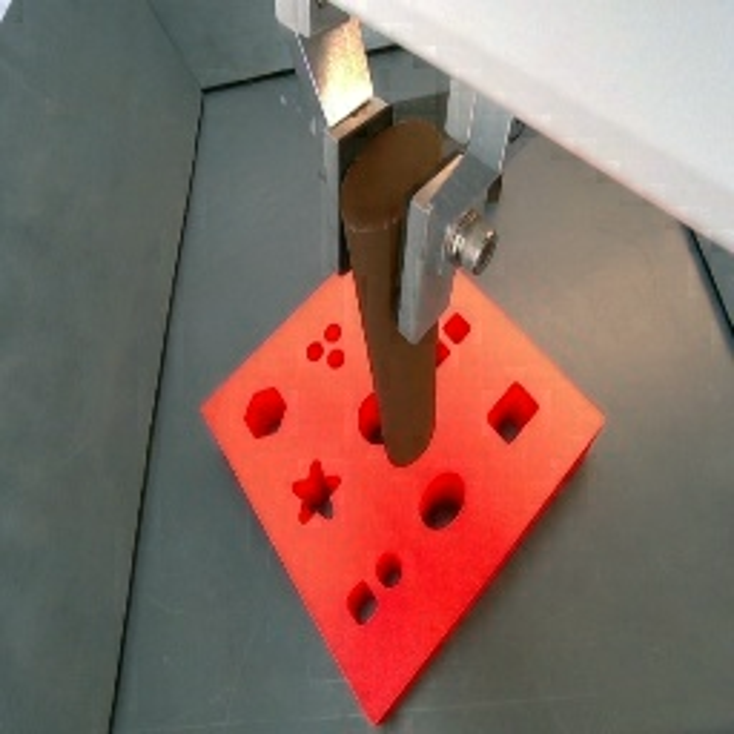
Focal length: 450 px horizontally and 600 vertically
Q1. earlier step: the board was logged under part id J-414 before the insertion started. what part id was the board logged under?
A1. J-414

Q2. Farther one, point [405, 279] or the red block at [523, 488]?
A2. The red block at [523, 488]

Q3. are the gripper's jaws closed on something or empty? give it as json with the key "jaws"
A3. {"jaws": "closed on something"}

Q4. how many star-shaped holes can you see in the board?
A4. there's one star-shaped hole.

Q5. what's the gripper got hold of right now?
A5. a brown peg

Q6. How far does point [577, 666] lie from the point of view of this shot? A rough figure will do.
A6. 0.31 m

